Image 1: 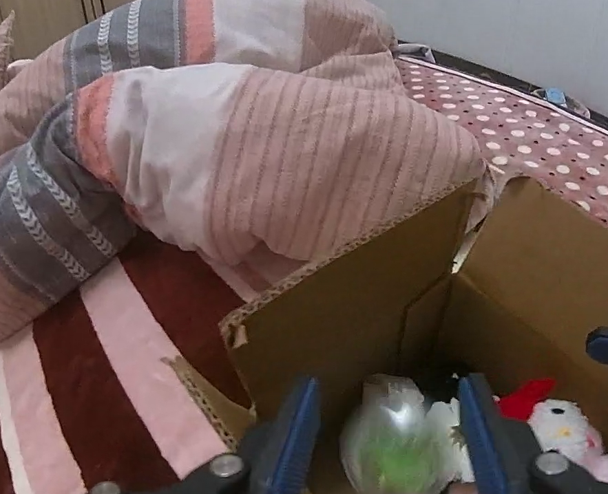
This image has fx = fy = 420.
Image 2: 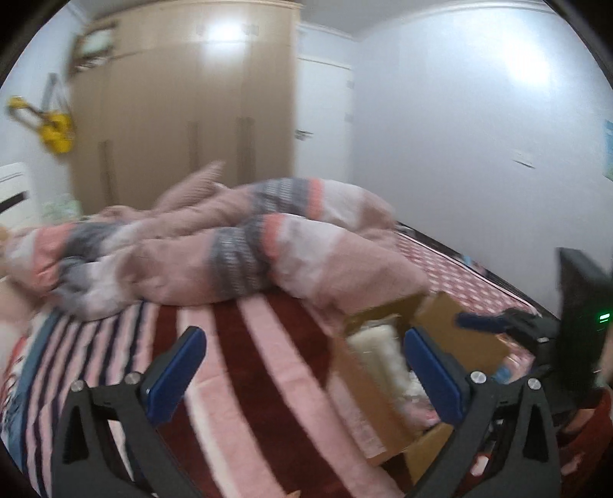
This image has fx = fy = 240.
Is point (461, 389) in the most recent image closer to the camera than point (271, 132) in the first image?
yes

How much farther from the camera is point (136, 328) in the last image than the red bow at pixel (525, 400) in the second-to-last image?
235 millimetres

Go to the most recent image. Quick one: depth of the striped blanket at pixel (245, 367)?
365 millimetres

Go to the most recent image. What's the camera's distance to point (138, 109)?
1170 millimetres

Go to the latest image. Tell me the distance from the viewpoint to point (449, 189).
1684 millimetres

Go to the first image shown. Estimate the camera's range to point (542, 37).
1520 millimetres

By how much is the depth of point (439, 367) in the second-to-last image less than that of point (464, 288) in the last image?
299 millimetres

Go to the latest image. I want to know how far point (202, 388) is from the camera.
319 millimetres

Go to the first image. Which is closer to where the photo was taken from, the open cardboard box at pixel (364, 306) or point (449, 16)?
the open cardboard box at pixel (364, 306)

